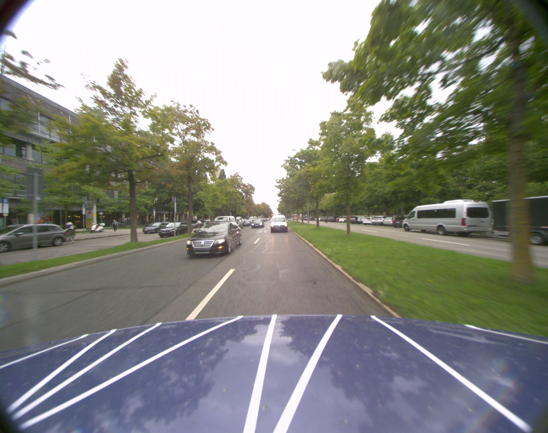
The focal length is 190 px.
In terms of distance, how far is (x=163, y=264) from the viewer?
7.47m

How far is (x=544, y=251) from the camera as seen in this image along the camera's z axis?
29.1ft

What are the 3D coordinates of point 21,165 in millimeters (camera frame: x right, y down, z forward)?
(-31647, -6615, 24050)

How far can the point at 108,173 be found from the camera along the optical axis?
32.3 feet

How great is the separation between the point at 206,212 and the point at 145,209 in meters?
29.6

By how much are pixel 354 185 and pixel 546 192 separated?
2671 cm

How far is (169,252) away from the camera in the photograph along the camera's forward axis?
1037 cm

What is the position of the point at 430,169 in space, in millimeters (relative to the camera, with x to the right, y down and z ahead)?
(4733, -1485, 5843)

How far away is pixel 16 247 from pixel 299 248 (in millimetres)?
16795

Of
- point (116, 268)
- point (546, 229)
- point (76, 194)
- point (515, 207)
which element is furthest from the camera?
point (76, 194)

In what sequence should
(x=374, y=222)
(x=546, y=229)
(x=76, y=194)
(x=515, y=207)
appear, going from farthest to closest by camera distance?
(x=374, y=222)
(x=76, y=194)
(x=546, y=229)
(x=515, y=207)

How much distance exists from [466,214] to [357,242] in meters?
10.2

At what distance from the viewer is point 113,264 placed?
7896 mm

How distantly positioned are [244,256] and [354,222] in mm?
38782

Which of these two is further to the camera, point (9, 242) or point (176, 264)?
point (9, 242)

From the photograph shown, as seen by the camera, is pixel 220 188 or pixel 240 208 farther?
pixel 240 208

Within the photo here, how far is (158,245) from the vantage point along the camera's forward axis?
494 inches

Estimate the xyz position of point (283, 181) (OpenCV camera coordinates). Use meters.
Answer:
(1.39, -6.43, 32.90)

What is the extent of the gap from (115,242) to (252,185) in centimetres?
2597

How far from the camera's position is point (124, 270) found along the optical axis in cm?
688

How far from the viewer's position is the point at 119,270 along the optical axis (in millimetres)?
6795

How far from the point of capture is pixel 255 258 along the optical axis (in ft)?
26.3
